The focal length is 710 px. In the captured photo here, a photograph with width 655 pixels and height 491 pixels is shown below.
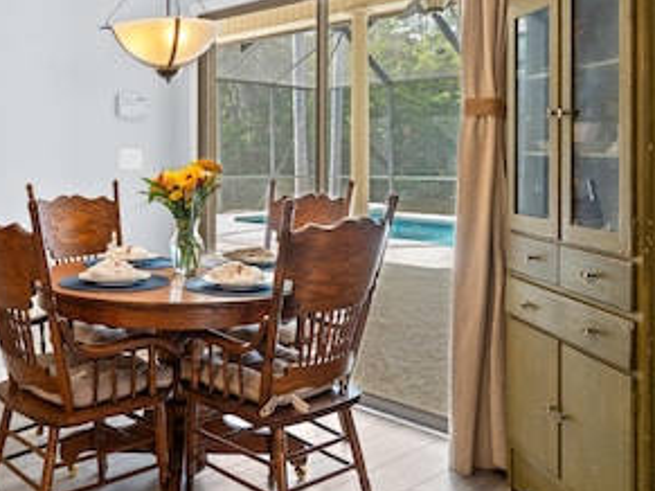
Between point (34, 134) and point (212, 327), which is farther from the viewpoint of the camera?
point (34, 134)

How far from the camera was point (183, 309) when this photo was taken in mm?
2197

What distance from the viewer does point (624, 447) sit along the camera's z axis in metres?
2.28

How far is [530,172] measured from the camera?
9.09 feet

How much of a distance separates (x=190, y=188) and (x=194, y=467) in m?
1.03

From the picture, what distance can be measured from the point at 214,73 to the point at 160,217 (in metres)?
1.01

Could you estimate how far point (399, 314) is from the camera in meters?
4.23

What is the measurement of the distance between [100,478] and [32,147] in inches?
80.9

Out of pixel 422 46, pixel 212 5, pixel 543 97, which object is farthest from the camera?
pixel 212 5

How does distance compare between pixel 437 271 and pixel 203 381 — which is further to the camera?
pixel 437 271

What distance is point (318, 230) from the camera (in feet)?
7.06

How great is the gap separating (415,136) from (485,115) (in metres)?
0.59

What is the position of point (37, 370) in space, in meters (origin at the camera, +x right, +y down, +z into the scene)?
(-0.92, 0.40, 2.19)

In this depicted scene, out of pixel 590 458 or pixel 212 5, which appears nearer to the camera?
pixel 590 458

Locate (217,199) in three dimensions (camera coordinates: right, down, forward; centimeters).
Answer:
(-72, -30, 461)

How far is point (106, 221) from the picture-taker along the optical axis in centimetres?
334

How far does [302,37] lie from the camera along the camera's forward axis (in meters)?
3.99

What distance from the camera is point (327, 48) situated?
385 cm

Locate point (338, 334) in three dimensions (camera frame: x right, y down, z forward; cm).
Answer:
(2, 28, 240)

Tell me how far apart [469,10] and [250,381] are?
5.77 ft

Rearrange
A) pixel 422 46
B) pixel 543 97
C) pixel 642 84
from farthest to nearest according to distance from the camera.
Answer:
pixel 422 46 → pixel 543 97 → pixel 642 84

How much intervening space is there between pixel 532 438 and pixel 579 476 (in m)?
0.28

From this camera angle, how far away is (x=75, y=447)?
8.48 ft
